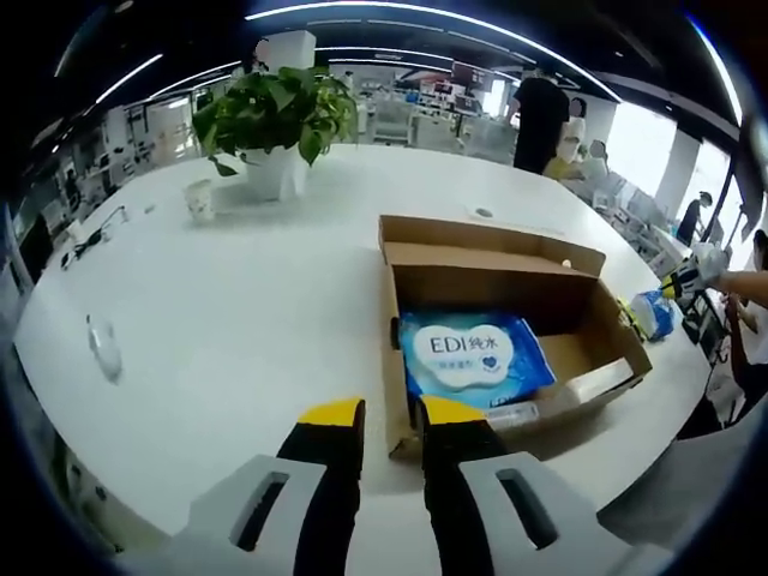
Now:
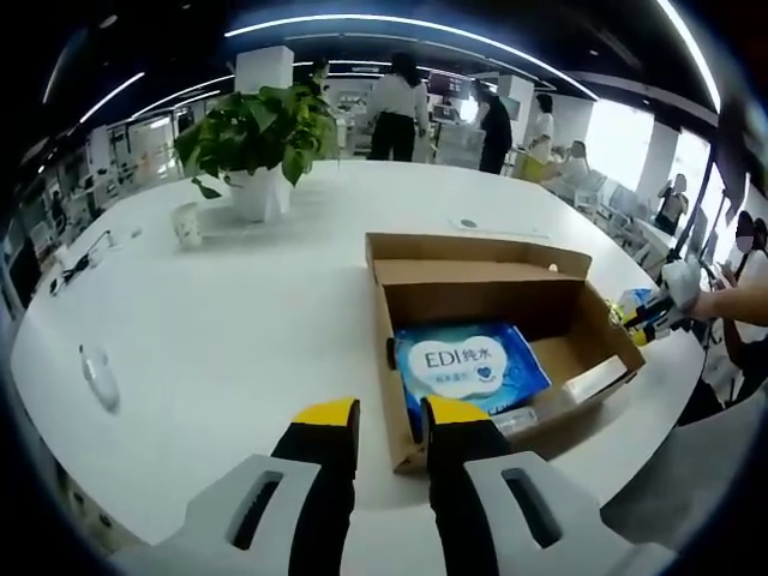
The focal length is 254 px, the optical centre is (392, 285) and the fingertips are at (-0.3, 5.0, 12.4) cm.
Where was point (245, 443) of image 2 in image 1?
[247, 423]
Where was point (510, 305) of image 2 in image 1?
[520, 296]
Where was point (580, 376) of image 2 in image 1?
[585, 375]
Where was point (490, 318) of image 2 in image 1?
[498, 308]
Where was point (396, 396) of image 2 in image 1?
[397, 380]
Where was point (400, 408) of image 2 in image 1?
[400, 393]
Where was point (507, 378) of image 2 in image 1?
[512, 370]
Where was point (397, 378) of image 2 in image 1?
[400, 360]
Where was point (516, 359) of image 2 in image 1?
[523, 351]
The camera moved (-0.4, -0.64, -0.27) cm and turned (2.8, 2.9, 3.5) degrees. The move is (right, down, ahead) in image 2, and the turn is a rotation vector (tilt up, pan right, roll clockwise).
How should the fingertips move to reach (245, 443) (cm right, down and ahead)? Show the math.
In image 1: (247, 423)
Lens distortion: too large to triangulate
Estimated depth ≈ 17.6 cm
Right of the camera ≈ -14.0 cm
Down from the camera ≈ 15.0 cm
Offset = (right, down, depth) - fingertips = (-14.0, 15.0, 17.6) - (-0.3, 5.0, 12.4) = (-13.7, 10.0, 5.2) cm
Would closing now pinch that exact spot? no
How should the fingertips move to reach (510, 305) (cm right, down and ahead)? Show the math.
In image 1: (520, 296)
Lens distortion: small
Without the rotation = (520, 296) rotated by (-2.8, -2.9, -3.5) degrees = (505, 301)
Disparity in x = 505 - 510 = -5 px, too small to triangulate
Estimated depth ≈ 28.0 cm
Right of the camera ≈ 14.2 cm
Down from the camera ≈ 2.4 cm
Offset = (right, down, depth) - fingertips = (14.2, 2.4, 28.0) - (-0.3, 5.0, 12.4) = (14.5, -2.6, 15.6) cm
Would closing now pinch that exact spot? no
